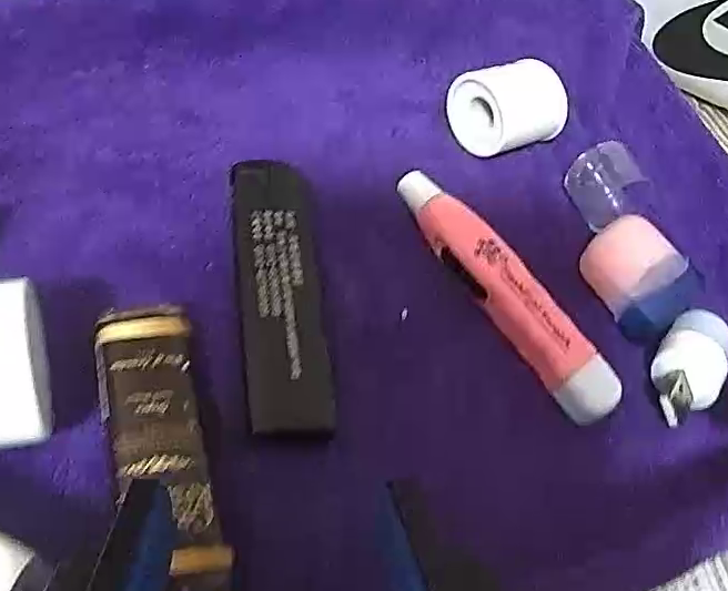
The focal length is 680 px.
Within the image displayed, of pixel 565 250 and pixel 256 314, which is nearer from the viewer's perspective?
pixel 256 314

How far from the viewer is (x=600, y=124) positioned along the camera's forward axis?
0.251 m

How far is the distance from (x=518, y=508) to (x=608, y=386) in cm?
4.2

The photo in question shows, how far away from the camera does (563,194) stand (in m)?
0.228

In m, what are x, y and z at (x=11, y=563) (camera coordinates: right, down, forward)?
(-0.062, 0.048, 0.104)

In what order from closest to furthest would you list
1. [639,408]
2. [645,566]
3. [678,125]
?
1. [645,566]
2. [639,408]
3. [678,125]

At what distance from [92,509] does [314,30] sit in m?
0.168

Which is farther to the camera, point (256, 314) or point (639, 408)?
point (639, 408)

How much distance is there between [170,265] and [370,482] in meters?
0.076

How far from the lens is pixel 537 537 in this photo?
161 mm

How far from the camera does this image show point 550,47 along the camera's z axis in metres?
0.253

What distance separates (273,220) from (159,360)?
5.0cm

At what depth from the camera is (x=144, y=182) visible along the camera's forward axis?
18.8cm

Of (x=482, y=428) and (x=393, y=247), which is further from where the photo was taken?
(x=393, y=247)

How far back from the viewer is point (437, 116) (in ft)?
0.764

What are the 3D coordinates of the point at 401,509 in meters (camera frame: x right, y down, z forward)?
(0.006, 0.034, 0.105)

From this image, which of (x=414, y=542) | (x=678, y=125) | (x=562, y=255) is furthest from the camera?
(x=678, y=125)

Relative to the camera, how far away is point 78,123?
19.2cm

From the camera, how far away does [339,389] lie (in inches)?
6.63

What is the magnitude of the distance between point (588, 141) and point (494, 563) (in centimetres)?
16.3

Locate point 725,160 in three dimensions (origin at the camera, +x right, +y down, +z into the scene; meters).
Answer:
(0.133, -0.050, 0.221)

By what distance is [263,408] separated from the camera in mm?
151

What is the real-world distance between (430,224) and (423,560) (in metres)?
0.118
